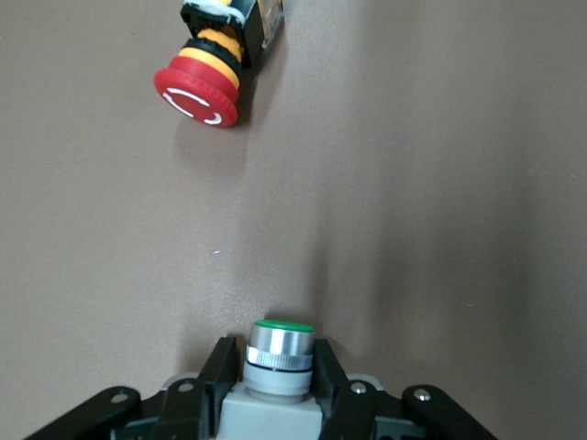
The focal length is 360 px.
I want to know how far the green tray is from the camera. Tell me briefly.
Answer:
This photo doesn't show any green tray.
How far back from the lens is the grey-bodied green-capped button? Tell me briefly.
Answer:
Around 13.0 cm.
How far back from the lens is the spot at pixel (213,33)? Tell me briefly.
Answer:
It's about 14.9 cm away.
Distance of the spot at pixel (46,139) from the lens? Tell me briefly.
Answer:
Estimated at 18.3 cm.
